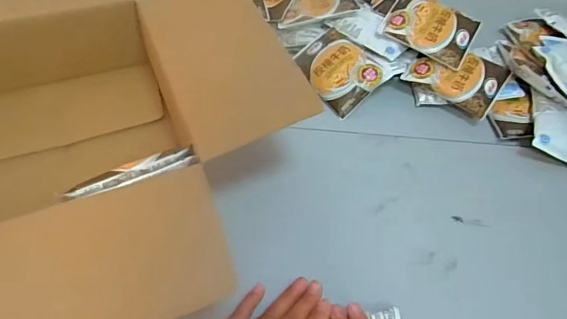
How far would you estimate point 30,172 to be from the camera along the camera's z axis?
1.764ft

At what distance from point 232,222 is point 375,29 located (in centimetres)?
37.3

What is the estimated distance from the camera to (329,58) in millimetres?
641

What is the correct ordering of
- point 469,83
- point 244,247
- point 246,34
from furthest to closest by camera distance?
point 469,83, point 244,247, point 246,34

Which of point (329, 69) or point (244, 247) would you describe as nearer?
point (244, 247)

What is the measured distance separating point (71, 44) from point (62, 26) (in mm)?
24

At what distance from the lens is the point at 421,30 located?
63.7cm

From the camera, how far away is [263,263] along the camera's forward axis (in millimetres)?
557

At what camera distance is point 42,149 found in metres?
0.55

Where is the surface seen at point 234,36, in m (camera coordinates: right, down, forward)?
(-0.058, -0.145, 0.503)

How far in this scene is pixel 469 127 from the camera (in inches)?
24.61

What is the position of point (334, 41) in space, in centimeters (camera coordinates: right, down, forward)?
(7.8, -18.2, 65.7)

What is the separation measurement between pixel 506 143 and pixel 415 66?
0.17 m

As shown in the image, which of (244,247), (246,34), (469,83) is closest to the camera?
(246,34)

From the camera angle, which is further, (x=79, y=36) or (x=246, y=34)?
(x=79, y=36)

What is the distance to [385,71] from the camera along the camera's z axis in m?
0.63

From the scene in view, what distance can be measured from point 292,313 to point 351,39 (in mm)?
440

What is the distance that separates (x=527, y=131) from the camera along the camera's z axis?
603 millimetres

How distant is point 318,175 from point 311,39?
24.5 centimetres

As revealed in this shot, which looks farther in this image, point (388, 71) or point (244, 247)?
point (388, 71)

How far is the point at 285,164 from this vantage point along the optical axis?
0.56 meters

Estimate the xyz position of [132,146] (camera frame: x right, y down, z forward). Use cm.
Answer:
(-20.4, -1.8, 57.3)

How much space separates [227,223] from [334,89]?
250 millimetres
